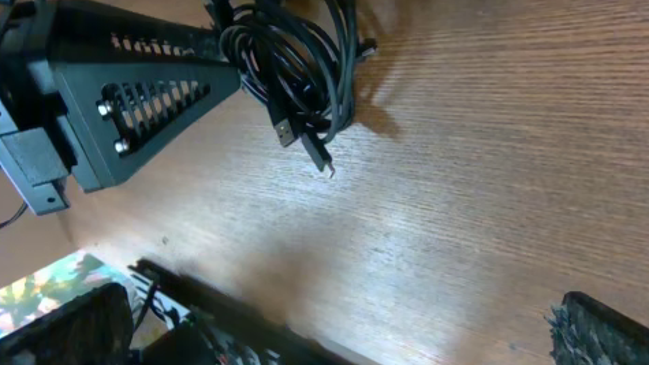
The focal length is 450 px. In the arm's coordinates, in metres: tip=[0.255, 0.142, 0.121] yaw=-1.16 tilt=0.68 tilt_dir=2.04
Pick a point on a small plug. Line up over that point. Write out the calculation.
Small plug: at (313, 144)
Spot straight below the gripper: (546, 122)
Error right in the image ≈ -0.114 m
Error up in the image ≈ -0.036 m
Image right, in the arm's axes = (cos(yaw), sin(yaw)) = (cos(-1.16), sin(-1.16)) = (0.399, -0.917)
Image up, in the arm's axes = (-sin(yaw), cos(yaw)) = (0.917, 0.399)
Move = error right × image right + error up × image up = -0.114 × (0.399, -0.917) + (-0.036) × (0.917, 0.399) = (-0.078, 0.090) m
Goal = tip + move = (0.255, 0.142) + (-0.078, 0.090) = (0.177, 0.232) m
Length of the move = √((-0.078)² + 0.090²) = 0.119 m
Lined up already (within 0.02 m)? 0.119 ≥ 0.02, so no
